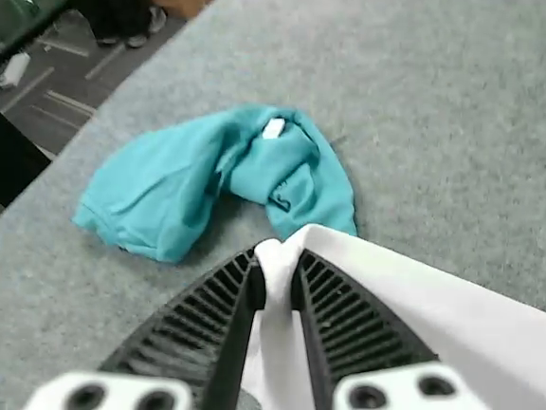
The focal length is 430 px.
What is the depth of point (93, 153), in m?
0.423
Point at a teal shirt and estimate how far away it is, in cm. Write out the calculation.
Pixel: (148, 201)
Edges: (78, 205), (339, 165)
Size in the image = sqrt((339 - 78)^2 + (205 - 165)^2) = 264 px
True size: about 21.4 cm
Depth = focal length * true size / size in the image = 430 * 21.4 / 264 = 34.9 cm
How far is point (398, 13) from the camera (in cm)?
43.6
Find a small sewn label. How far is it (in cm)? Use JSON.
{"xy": [275, 127], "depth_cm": 34.2}
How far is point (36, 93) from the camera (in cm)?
186.7
